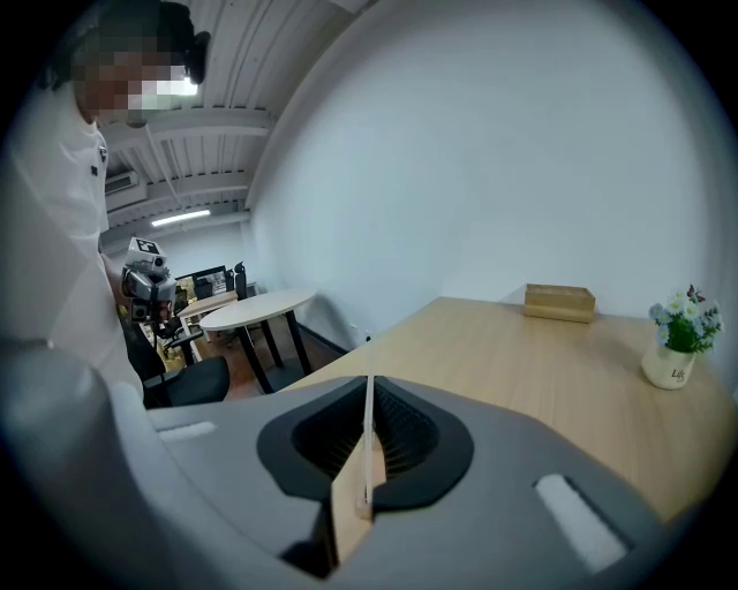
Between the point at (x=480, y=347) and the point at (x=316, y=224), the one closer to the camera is the point at (x=480, y=347).
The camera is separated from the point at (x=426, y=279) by 0.815 meters.
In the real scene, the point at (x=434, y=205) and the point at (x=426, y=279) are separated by 0.339 meters, point to point.
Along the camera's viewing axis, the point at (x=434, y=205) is 0.671 meters out.
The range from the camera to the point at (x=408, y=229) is 0.800 meters.
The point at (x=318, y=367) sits 1.663 meters from the camera.
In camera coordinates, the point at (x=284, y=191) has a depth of 1.689 meters.
